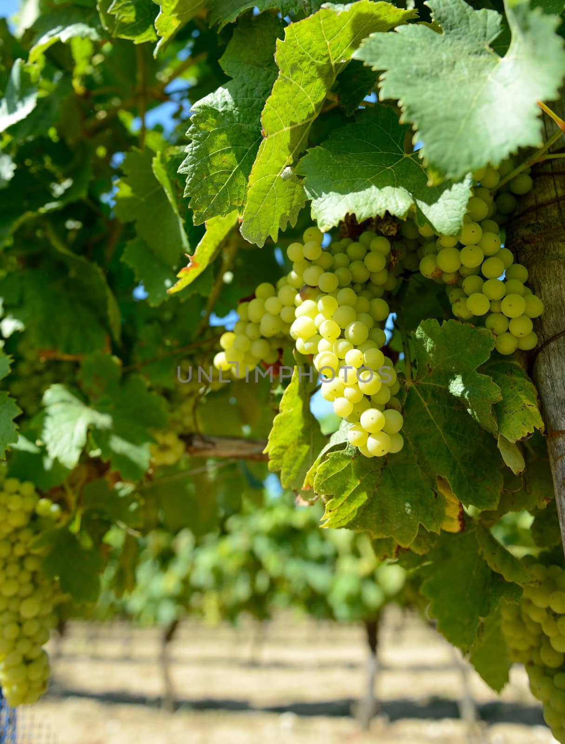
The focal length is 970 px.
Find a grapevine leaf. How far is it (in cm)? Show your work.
Location: (231, 122)
Edge pixels: (201, 222), (265, 15)
Span in the image = √((265 - 201)² + (222 - 15)²) = 217 px
Physical span ≈ 12.5 cm
Depth = focal length · physical span / span in the image = 970 · 12.5 / 217 = 55.9 cm
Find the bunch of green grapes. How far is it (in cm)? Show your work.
Location: (330, 332)
Edge pixels: (290, 245), (384, 455)
Span in the image = √((384 - 290)² + (455 - 245)²) = 230 px
Physical span ≈ 13.5 cm
Depth = focal length · physical span / span in the image = 970 · 13.5 / 230 = 56.9 cm
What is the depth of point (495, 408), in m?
0.529
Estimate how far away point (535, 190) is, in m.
0.570
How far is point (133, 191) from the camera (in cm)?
72.6
